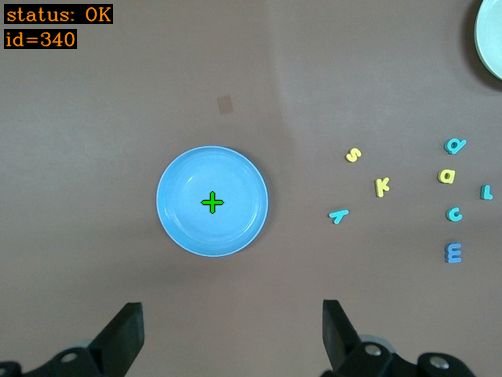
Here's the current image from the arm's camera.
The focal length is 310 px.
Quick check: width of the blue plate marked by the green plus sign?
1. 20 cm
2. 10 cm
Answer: 1
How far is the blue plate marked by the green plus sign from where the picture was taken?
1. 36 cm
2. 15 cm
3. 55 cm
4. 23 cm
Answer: 3
